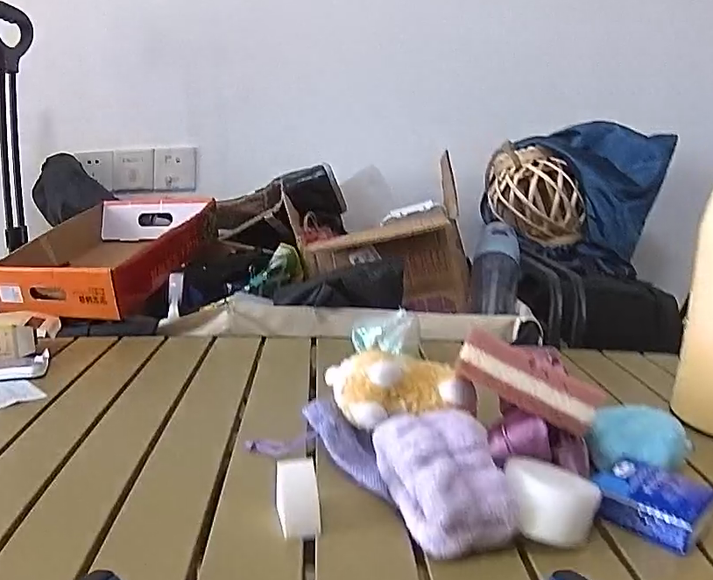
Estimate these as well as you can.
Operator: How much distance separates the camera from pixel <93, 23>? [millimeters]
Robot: 1217
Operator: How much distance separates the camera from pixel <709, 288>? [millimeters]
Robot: 522
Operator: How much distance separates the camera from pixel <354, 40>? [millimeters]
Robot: 1266
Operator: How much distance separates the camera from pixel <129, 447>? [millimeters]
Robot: 459
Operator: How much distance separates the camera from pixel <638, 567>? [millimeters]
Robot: 320
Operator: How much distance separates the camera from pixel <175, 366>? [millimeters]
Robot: 663
